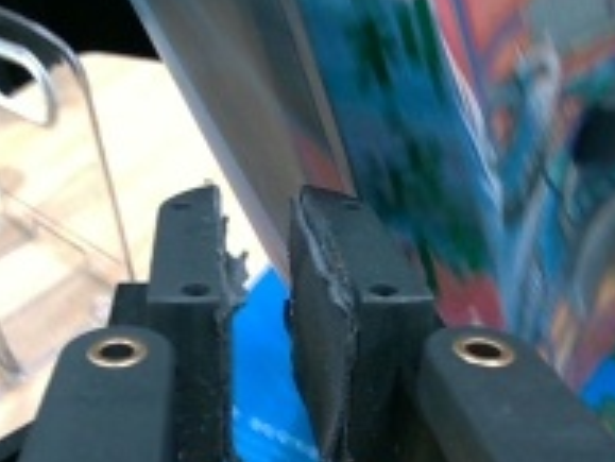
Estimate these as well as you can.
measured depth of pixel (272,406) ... 10.9 in
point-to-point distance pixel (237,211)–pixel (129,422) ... 15.1 in
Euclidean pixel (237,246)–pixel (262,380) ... 5.4 in
